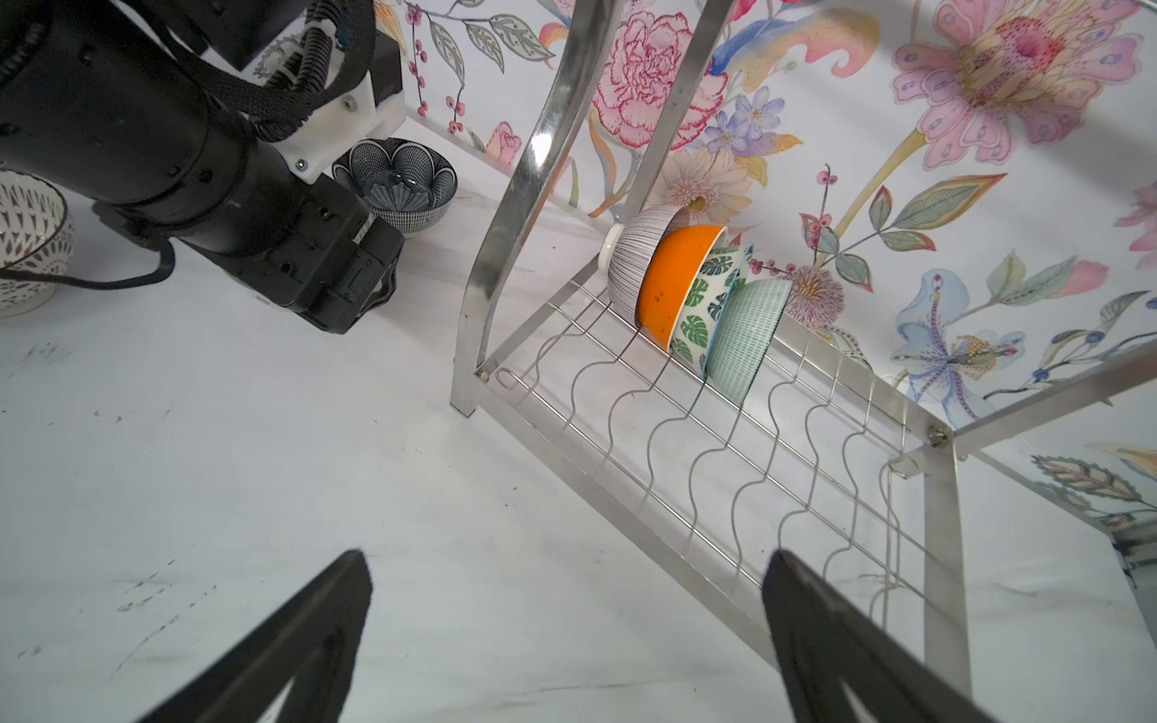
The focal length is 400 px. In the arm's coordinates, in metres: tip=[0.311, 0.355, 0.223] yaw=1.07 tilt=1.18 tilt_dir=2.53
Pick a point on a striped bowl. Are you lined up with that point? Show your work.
Striped bowl: at (639, 250)
Spot straight below the gripper: (475, 654)
Error right in the picture: about 0.093 m
Error up in the picture: about 0.250 m
Picture right, in the arm's axes = (cos(yaw), sin(yaw)) = (cos(1.07), sin(1.07)) = (0.480, 0.877)
Picture up, in the arm's axes = (-sin(yaw), cos(yaw)) = (-0.877, 0.480)
Move = error right * picture right + error up * picture up = 0.093 * (0.480, 0.877) + 0.250 * (-0.877, 0.480) = (-0.175, 0.202) m
Target = tip + move = (0.311, 0.355) + (-0.175, 0.202) = (0.136, 0.557) m
Distance to move = sqrt((-0.175)^2 + 0.202^2) = 0.267 m
Lined up (within 0.02 m)? 0.267 >= 0.02, so no
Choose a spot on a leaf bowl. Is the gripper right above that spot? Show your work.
Leaf bowl: at (698, 314)
Spot straight below the gripper: (475, 654)
Error right in the picture: about 0.143 m
Error up in the picture: about 0.205 m
Picture right, in the arm's axes = (cos(yaw), sin(yaw)) = (cos(1.07), sin(1.07)) = (0.480, 0.877)
Picture up, in the arm's axes = (-sin(yaw), cos(yaw)) = (-0.877, 0.480)
Move = error right * picture right + error up * picture up = 0.143 * (0.480, 0.877) + 0.205 * (-0.877, 0.480) = (-0.111, 0.224) m
Target = tip + move = (0.311, 0.355) + (-0.111, 0.224) = (0.200, 0.579) m
Distance to move = sqrt((-0.111)^2 + 0.224^2) = 0.250 m
Lined up (within 0.02 m)? 0.250 >= 0.02, so no
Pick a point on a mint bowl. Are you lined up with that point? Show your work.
Mint bowl: at (748, 335)
Spot straight below the gripper: (475, 654)
Error right in the picture: about 0.180 m
Error up in the picture: about 0.187 m
Picture right, in the arm's axes = (cos(yaw), sin(yaw)) = (cos(1.07), sin(1.07)) = (0.480, 0.877)
Picture up, in the arm's axes = (-sin(yaw), cos(yaw)) = (-0.877, 0.480)
Move = error right * picture right + error up * picture up = 0.180 * (0.480, 0.877) + 0.187 * (-0.877, 0.480) = (-0.078, 0.248) m
Target = tip + move = (0.311, 0.355) + (-0.078, 0.248) = (0.233, 0.603) m
Distance to move = sqrt((-0.078)^2 + 0.248^2) = 0.260 m
Lined up (within 0.02 m)? 0.260 >= 0.02, so no
